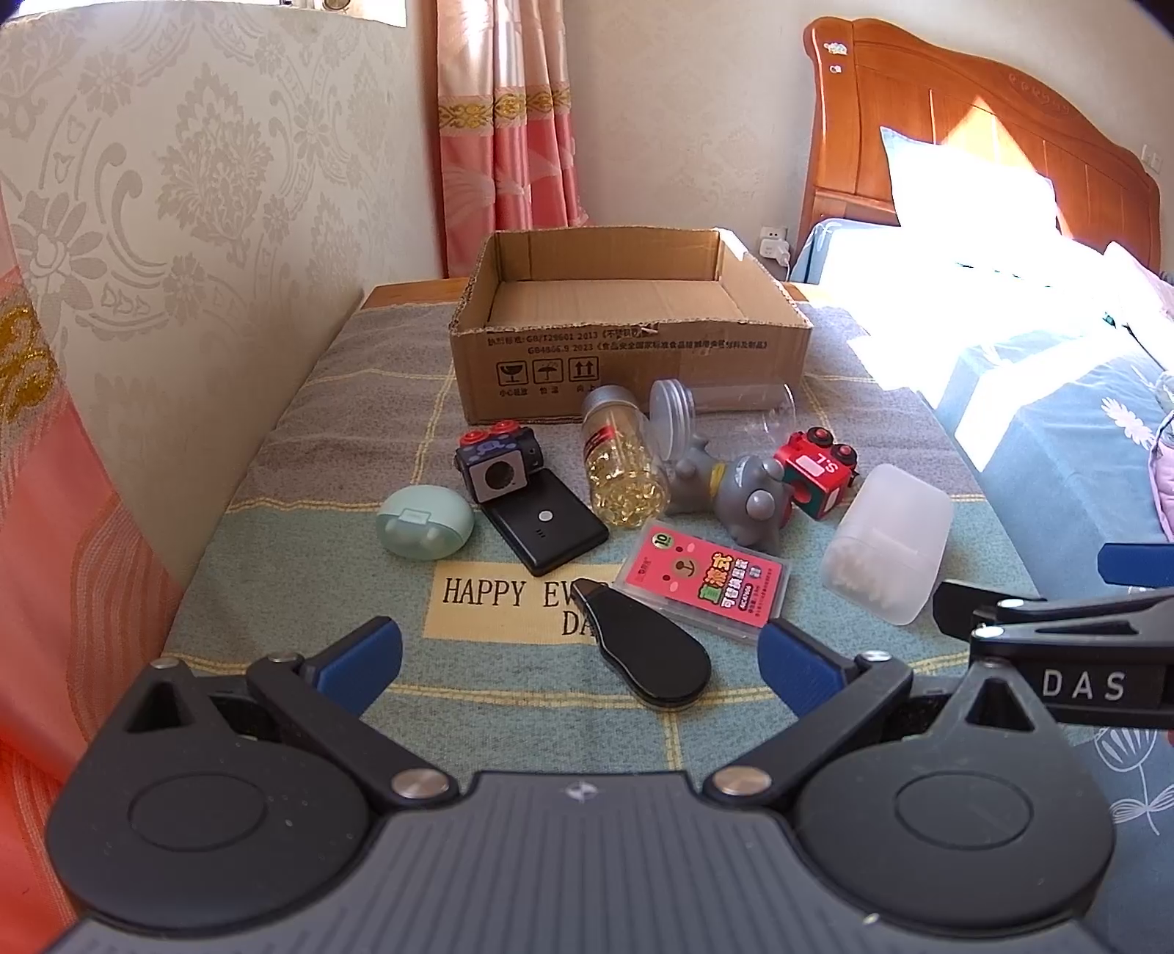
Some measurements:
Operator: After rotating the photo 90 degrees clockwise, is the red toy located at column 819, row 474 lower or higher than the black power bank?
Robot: Lower
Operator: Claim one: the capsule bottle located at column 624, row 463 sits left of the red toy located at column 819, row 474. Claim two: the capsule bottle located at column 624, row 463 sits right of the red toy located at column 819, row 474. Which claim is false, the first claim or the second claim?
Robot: The second claim
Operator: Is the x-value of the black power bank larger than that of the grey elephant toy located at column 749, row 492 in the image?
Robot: No
